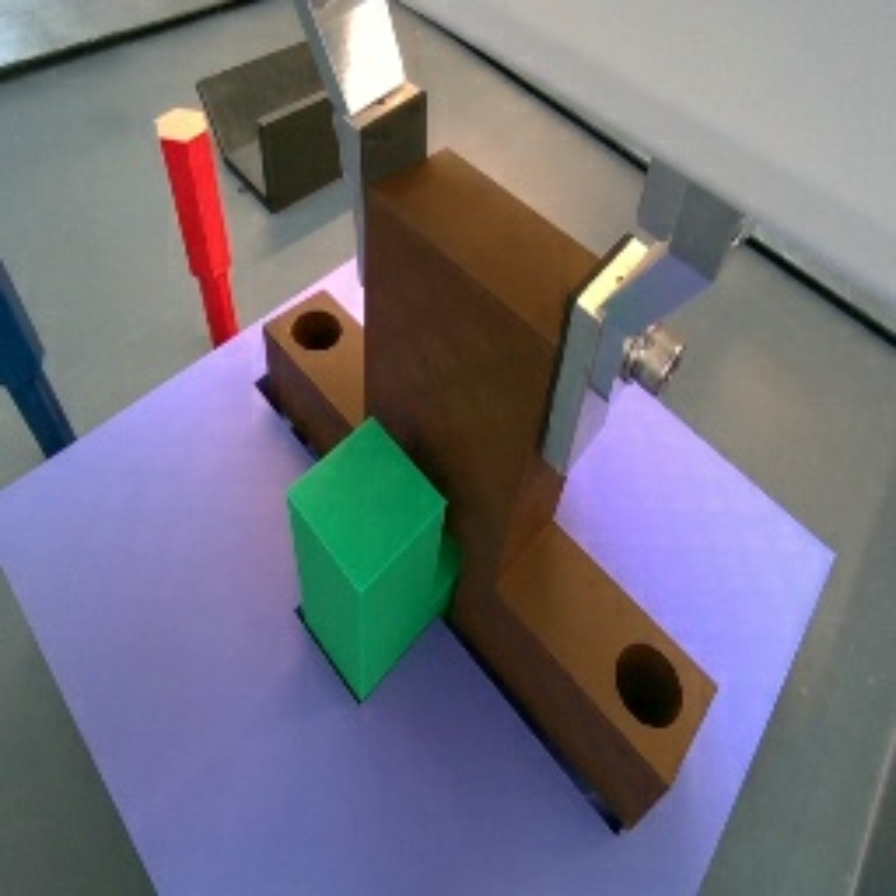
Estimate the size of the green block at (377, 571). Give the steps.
True size ≈ 5.8 cm
Edges: (298, 480), (424, 625)
Apparent size = √((424 - 298)² + (625 - 480)²) = 192 px
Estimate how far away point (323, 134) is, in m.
0.375
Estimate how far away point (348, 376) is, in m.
0.213
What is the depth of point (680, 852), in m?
0.160
